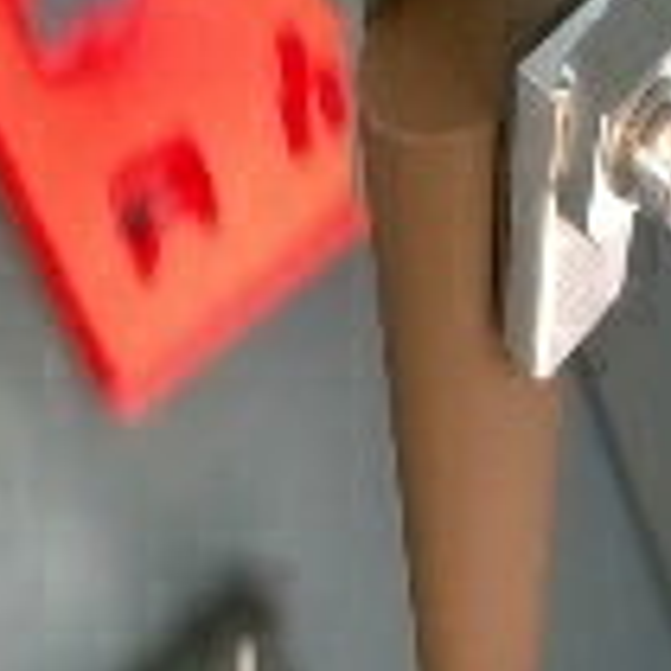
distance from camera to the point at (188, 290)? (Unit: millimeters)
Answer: The camera is 426 mm from the point at (188, 290).
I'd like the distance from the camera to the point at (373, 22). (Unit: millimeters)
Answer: About 138 mm from the camera.
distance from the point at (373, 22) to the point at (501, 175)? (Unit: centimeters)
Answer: Close to 2.5 cm.
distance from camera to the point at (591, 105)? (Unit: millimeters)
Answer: I'd say 111 mm.
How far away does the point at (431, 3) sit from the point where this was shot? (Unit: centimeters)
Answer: It's 13.7 cm away.
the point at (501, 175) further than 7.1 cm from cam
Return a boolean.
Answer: True
